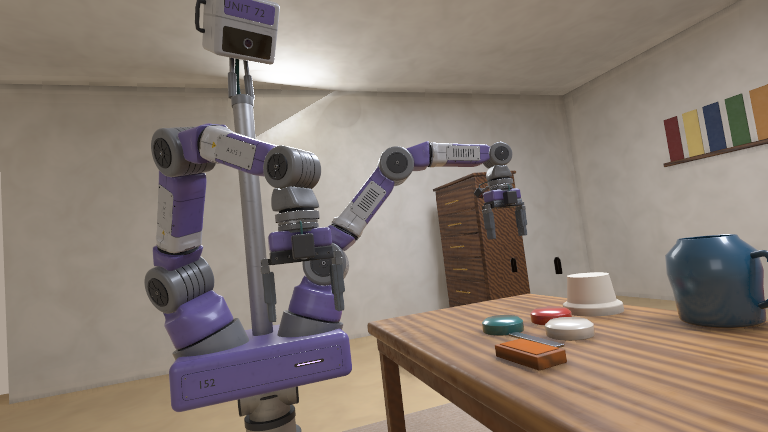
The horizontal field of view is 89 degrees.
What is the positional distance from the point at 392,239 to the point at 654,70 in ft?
12.730

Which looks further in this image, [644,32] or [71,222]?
[644,32]

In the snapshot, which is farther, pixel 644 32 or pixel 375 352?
pixel 644 32

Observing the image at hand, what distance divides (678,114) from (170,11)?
5435 mm

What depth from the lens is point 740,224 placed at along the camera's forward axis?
4150 mm

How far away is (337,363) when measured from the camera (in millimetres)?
894

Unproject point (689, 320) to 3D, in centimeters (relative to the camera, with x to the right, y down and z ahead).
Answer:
(78.5, 26.8, 100.8)

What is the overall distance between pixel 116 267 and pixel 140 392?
1.319 m

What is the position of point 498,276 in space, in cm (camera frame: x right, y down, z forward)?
(118.9, 62.8, 407.4)

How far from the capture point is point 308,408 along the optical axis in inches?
109.33

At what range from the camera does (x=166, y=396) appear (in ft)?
11.181

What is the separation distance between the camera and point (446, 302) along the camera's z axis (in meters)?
5.247

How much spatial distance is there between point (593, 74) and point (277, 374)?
6.144 metres

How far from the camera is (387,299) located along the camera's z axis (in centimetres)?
499.5

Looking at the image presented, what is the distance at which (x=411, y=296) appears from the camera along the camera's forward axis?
16.735ft

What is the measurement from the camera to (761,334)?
0.881 meters

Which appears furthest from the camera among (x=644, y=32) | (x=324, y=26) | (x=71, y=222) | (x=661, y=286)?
(x=661, y=286)

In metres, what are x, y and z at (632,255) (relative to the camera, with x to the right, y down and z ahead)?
(3.395, 0.540, 5.361)

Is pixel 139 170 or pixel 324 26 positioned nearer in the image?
pixel 324 26

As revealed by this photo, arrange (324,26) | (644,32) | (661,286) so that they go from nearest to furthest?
(324,26), (644,32), (661,286)

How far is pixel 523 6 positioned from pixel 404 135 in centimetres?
213.2

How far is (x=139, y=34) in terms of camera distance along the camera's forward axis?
3424 mm

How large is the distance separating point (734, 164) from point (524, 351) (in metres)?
4.814
